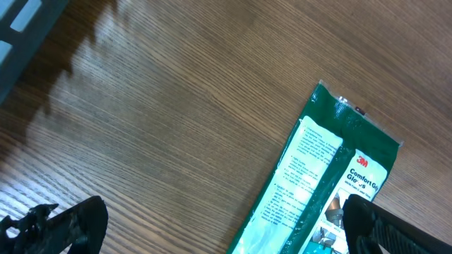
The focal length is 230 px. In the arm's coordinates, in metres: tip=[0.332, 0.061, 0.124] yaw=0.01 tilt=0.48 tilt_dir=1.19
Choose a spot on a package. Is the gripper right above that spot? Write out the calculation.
Package: at (336, 161)
Spot straight below the gripper: (198, 159)
Error right in the image ≈ 0.149 m
Error up in the image ≈ -0.003 m
Image right, in the arm's axes = (cos(yaw), sin(yaw)) = (cos(0.01), sin(0.01)) = (1.000, 0.010)
Image up, in the arm's axes = (-sin(yaw), cos(yaw)) = (-0.010, 1.000)
Move = error right × image right + error up × image up = 0.149 × (1.000, 0.010) + (-0.003) × (-0.010, 1.000) = (0.149, -0.002) m
Goal = tip + move = (0.332, 0.061) + (0.149, -0.002) = (0.481, 0.059) m
Length of the move = √(0.149² + (-0.002)²) = 0.149 m
Lined up (within 0.02 m)? 0.149 ≥ 0.02, so no
